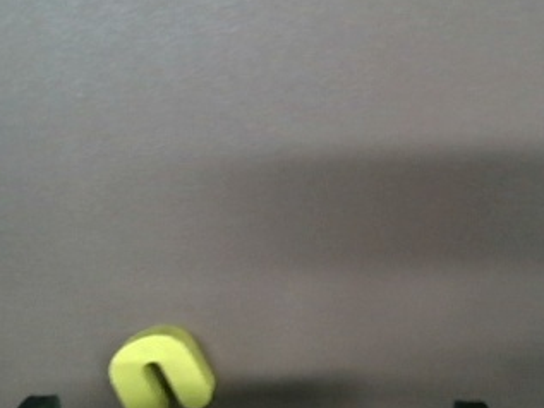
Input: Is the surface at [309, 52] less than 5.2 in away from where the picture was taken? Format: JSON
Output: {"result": false}
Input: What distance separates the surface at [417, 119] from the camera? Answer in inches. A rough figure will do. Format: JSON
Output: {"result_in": 7}
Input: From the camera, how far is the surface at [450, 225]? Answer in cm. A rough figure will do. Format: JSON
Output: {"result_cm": 17}
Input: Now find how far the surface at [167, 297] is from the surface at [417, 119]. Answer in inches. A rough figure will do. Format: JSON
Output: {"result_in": 3}
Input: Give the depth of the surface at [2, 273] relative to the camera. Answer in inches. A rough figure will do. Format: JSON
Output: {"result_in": 7}
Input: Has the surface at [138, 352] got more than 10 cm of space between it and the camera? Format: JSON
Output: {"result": true}
